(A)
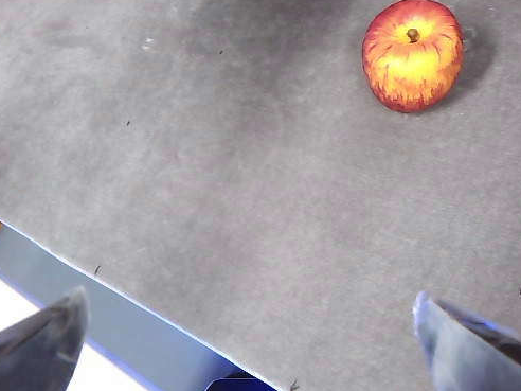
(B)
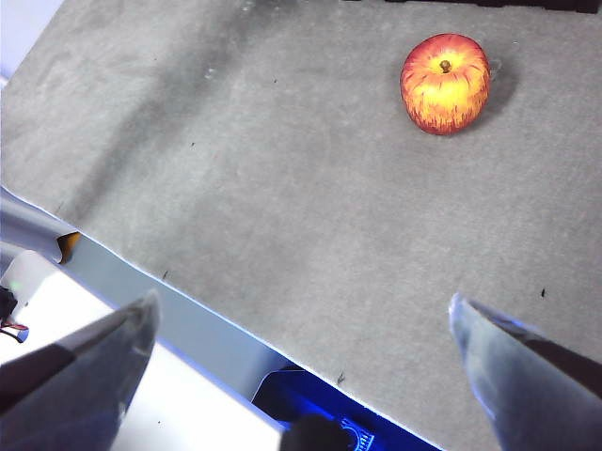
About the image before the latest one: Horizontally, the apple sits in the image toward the right.
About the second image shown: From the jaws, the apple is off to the right as seen in the photo.
